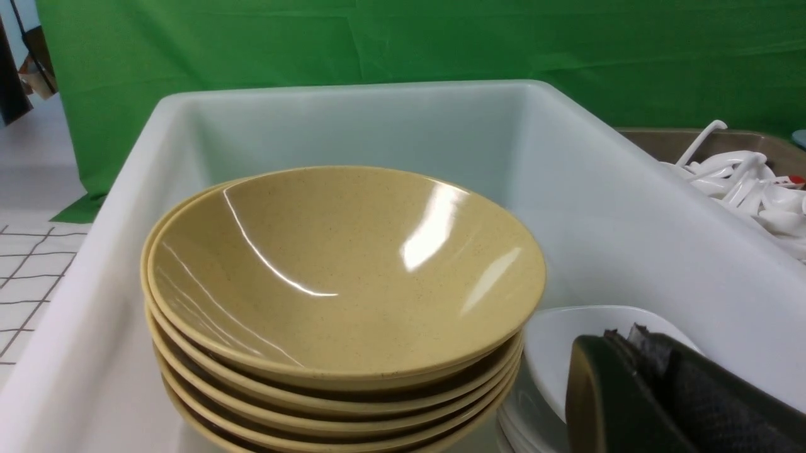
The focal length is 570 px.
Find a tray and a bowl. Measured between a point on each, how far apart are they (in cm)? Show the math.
Tray: at (647, 249), depth ≈ 42.1 cm
Bowl: at (348, 275), depth ≈ 41.0 cm
Offset in the image plane ≈ 22.1 cm
Depth offset = 42.1 − 41.0 = 1.1 cm
Distance = √(offset in the image plane² + depth offset²) = √(22.1² + 1.1²) = 22.1 cm
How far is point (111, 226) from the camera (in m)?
0.339
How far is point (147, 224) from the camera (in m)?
0.376
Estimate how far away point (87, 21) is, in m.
0.541
